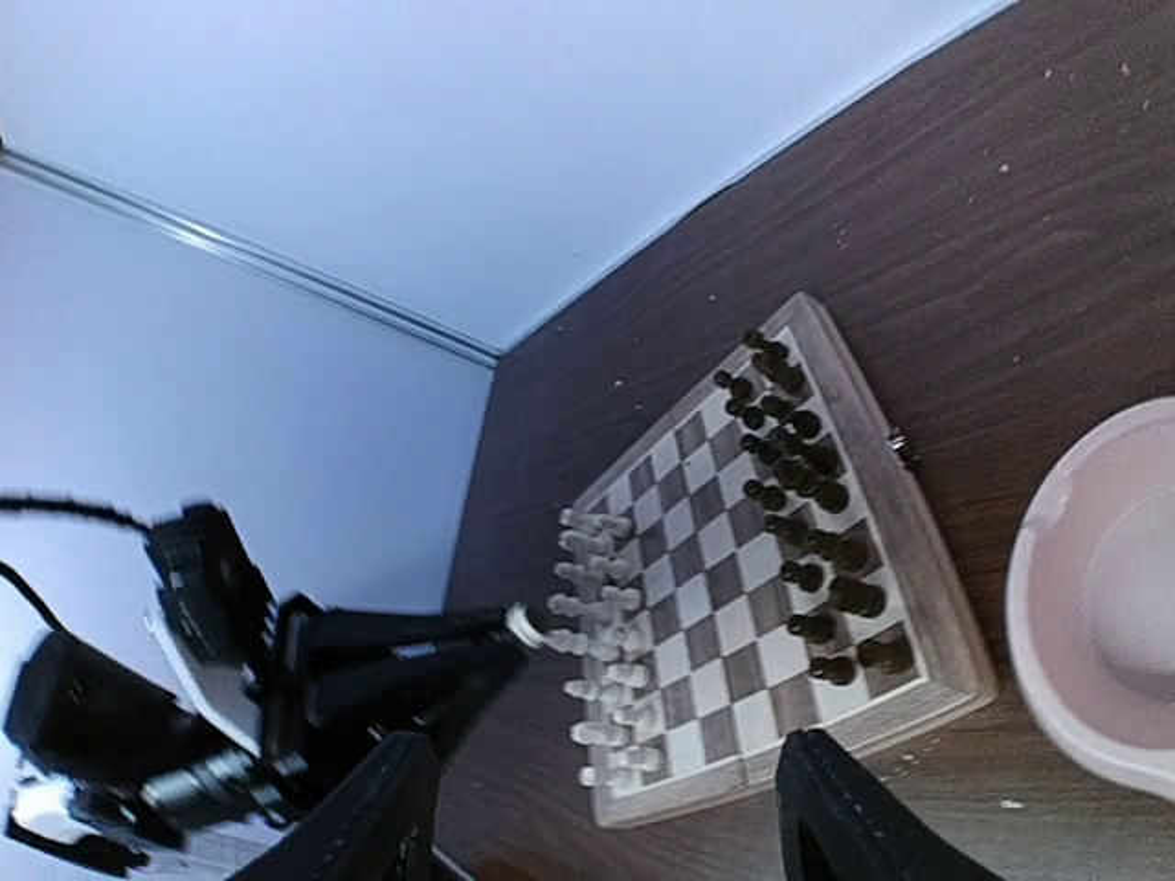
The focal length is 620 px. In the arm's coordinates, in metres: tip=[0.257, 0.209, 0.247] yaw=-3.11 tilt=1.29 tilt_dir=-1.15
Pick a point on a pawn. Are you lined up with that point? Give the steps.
Pawn: at (838, 670)
Spot straight below the gripper: (1038, 754)
Gap right in the image ≈ -0.076 m
Gap up in the image ≈ 0.065 m
Image right, in the arm's axes = (cos(yaw), sin(yaw)) = (cos(-3.11), sin(-3.11)) = (-1.000, -0.032)
Image up, in the arm's axes = (-sin(yaw), cos(yaw)) = (0.032, -1.000)
Move = gap right × image right + gap up × image up = -0.076 × (-1.000, -0.032) + 0.065 × (0.032, -1.000) = (0.078, -0.063) m
New position = tip + move = (0.257, 0.209) + (0.078, -0.063) = (0.335, 0.146) m
Distance to move = √(0.078² + (-0.063)²) = 0.100 m
Lined up (within 0.02 m)? 0.100 ≥ 0.02, so no
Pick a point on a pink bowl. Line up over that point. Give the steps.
Pink bowl: at (1091, 577)
Spot straight below the gripper: (1038, 754)
Gap right in the image ≈ 0.049 m
Gap up in the image ≈ 0.065 m
Image right, in the arm's axes = (cos(yaw), sin(yaw)) = (cos(-3.11), sin(-3.11)) = (-1.000, -0.032)
Image up, in the arm's axes = (-sin(yaw), cos(yaw)) = (0.032, -1.000)
Move = gap right × image right + gap up × image up = 0.049 × (-1.000, -0.032) + 0.065 × (0.032, -1.000) = (-0.047, -0.067) m
New position = tip + move = (0.257, 0.209) + (-0.047, -0.067) = (0.210, 0.142) m
Distance to move = √((-0.047)² + (-0.067)²) = 0.082 m
Lined up already (within 0.02 m)? 0.082 ≥ 0.02, so no
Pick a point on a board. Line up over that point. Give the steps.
Board: at (731, 687)
Spot straight below the gripper: (1038, 754)
Gap right in the image ≈ -0.157 m
Gap up in the image ≈ 0.082 m
Image right, in the arm's axes = (cos(yaw), sin(yaw)) = (cos(-3.11), sin(-3.11)) = (-1.000, -0.032)
Image up, in the arm's axes = (-sin(yaw), cos(yaw)) = (0.032, -1.000)
Move = gap right × image right + gap up × image up = -0.157 × (-1.000, -0.032) + 0.082 × (0.032, -1.000) = (0.160, -0.077) m
New position = tip + move = (0.257, 0.209) + (0.160, -0.077) = (0.417, 0.132) m
Distance to move = √(0.160² + (-0.077)²) = 0.178 m
Lined up already (within 0.02 m)? 0.178 ≥ 0.02, so no
